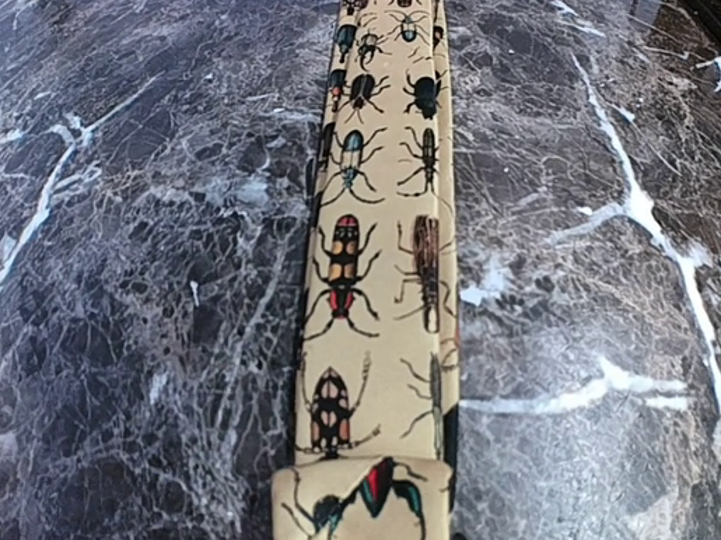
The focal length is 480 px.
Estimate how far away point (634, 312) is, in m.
0.127
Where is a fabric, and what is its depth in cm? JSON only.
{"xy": [361, 504], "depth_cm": 8.4}
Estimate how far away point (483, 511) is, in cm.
10.2
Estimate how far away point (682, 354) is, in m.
0.120
